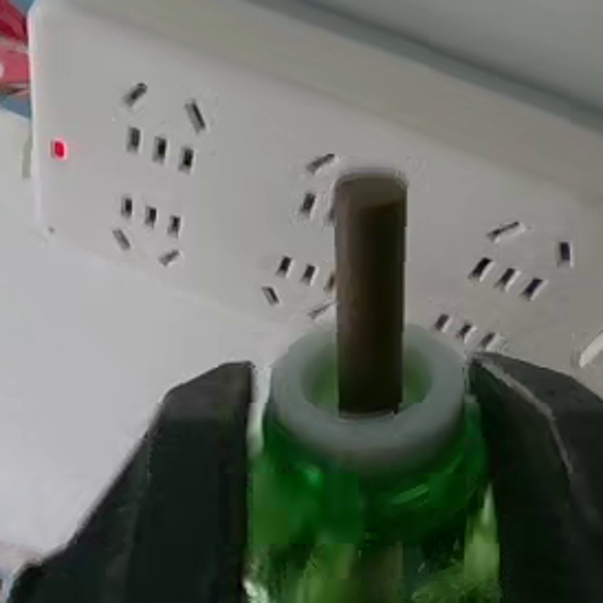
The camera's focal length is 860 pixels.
Q: Camera distance of the dark wick?
1. 4 cm
2. 9 cm
3. 18 cm
A: 2.
